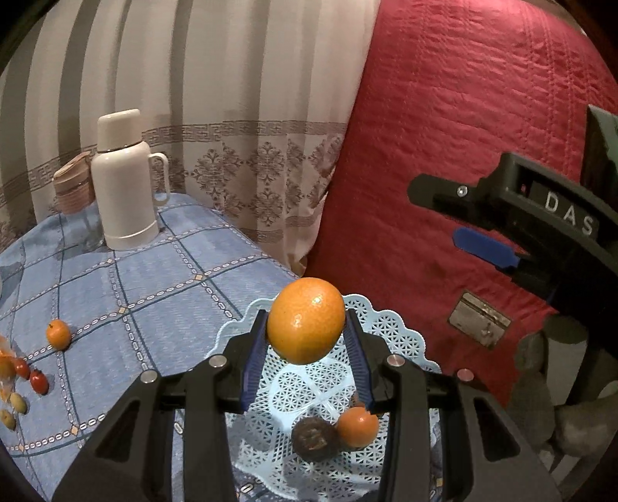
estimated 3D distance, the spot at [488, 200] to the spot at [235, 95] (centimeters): 73.3
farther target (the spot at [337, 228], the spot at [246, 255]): spot at [337, 228]
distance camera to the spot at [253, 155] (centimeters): 72.6
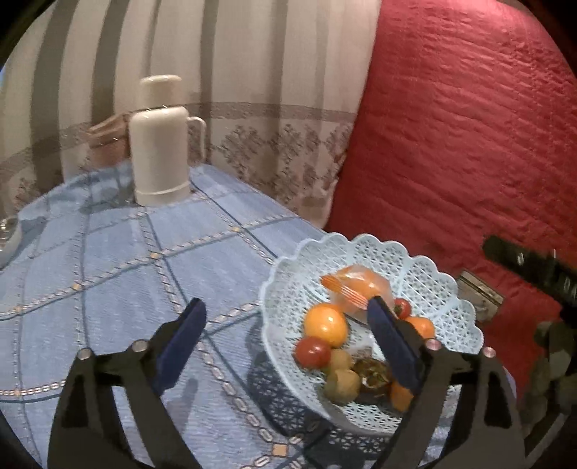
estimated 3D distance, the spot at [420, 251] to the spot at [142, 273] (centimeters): 97.4
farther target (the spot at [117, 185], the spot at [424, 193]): spot at [424, 193]
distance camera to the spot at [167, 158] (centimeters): 34.2
